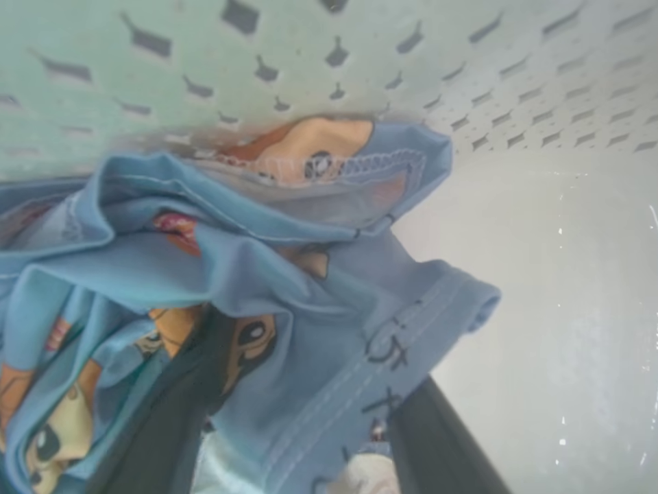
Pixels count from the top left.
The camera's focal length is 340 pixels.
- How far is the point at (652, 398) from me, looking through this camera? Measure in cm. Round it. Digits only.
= 14
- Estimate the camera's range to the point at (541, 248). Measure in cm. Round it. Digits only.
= 13
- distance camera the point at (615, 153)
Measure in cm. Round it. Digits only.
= 12
